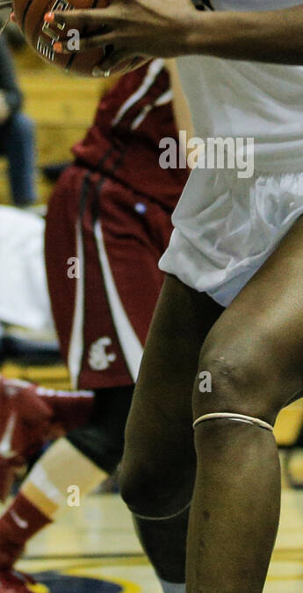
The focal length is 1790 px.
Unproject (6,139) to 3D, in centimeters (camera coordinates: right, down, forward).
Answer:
(-80, -87, 984)

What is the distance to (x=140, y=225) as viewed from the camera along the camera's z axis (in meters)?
4.86

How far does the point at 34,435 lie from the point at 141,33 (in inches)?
95.2

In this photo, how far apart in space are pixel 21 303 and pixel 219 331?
18.4 ft

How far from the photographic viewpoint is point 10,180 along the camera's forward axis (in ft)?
32.1

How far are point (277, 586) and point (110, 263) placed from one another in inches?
47.6

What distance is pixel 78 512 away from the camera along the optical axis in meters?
7.51

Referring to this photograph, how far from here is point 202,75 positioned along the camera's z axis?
3157 millimetres

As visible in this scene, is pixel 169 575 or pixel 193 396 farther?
pixel 169 575

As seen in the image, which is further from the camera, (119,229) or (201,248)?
(119,229)

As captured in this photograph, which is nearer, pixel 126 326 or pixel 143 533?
pixel 143 533

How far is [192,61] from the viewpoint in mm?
3153

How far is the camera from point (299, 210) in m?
2.99

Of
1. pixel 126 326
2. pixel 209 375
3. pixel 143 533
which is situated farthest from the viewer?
pixel 126 326

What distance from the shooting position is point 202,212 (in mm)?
3228

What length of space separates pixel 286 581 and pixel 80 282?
4.14 ft

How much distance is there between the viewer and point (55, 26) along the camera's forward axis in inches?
113

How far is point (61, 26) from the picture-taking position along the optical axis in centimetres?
286

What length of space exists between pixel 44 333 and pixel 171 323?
524cm

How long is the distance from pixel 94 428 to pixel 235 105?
1.89m

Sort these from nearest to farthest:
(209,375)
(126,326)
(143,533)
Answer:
(209,375) → (143,533) → (126,326)

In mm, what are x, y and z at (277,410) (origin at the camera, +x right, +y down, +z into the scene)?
(202, 181, 2856)

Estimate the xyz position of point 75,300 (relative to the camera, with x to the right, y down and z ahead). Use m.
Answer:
(-0.21, 0.01, 4.88)
